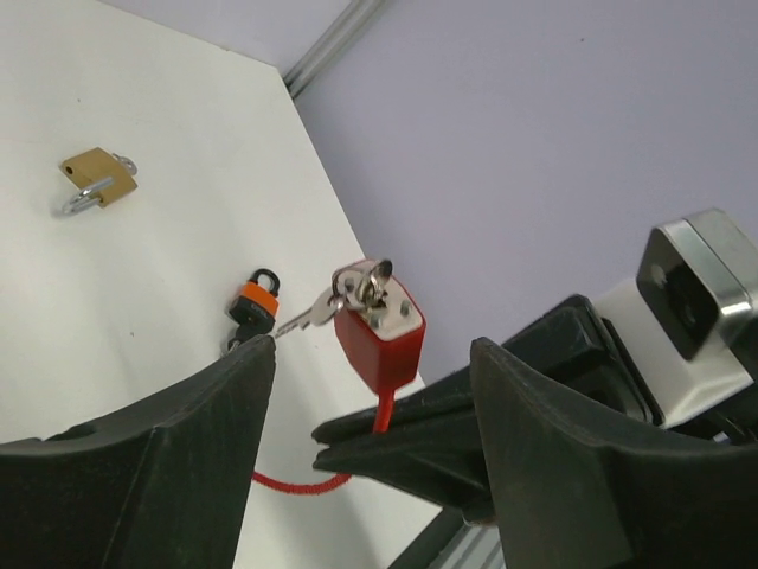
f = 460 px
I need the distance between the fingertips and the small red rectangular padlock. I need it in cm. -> Approx. 0.9 centimetres
